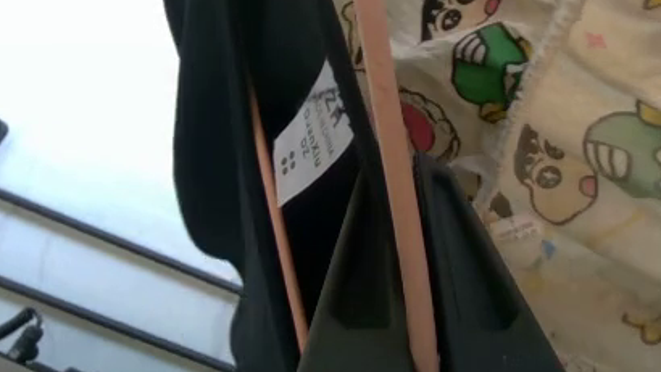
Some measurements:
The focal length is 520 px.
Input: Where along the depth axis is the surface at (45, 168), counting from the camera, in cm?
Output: 89.0
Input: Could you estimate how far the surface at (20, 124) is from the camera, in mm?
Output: 898
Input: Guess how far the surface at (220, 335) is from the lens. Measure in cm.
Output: 91.2
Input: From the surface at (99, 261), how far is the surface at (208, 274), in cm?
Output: 18.3
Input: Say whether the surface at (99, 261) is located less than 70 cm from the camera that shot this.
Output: nope
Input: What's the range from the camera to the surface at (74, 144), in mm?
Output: 896
